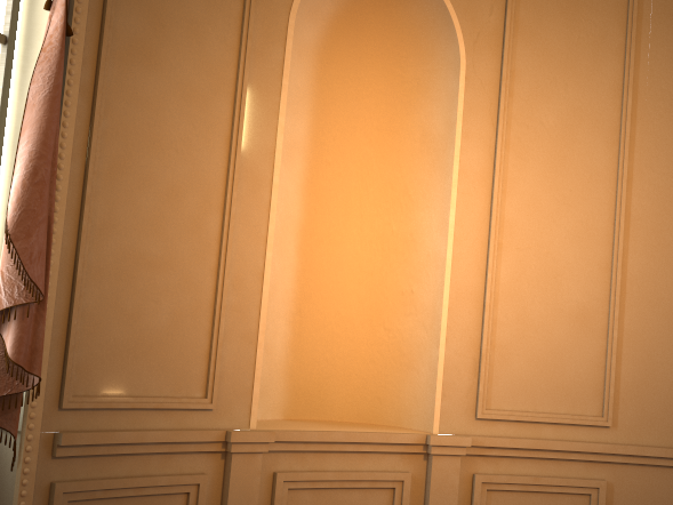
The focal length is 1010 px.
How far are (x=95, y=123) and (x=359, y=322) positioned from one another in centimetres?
180

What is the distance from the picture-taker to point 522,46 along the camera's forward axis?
5.03 meters

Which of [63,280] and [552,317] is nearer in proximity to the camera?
[63,280]

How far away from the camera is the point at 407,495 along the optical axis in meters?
4.69

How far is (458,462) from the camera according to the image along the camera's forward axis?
477cm

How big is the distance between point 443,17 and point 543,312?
154cm

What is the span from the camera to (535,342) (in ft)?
16.2

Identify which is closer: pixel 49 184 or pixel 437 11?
pixel 49 184

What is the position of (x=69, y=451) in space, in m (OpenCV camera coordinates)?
(-0.97, 0.73, 3.79)

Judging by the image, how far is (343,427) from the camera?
477 centimetres

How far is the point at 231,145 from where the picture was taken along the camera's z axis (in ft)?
14.2

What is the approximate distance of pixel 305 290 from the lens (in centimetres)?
504

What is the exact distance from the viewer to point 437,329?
4.85m

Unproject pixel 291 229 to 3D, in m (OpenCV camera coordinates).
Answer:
(-0.21, -0.11, 4.98)

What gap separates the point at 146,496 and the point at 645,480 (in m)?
2.45

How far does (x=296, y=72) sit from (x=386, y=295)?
46.7 inches

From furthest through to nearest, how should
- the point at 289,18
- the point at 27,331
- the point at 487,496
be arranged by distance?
the point at 487,496, the point at 289,18, the point at 27,331

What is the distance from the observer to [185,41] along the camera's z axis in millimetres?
4182

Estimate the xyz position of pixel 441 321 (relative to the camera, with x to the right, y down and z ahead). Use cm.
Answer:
(50, 33, 482)

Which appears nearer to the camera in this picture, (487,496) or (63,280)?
(63,280)

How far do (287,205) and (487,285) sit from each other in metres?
1.05

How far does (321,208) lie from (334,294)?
1.42 feet

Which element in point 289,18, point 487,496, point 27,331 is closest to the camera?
point 27,331
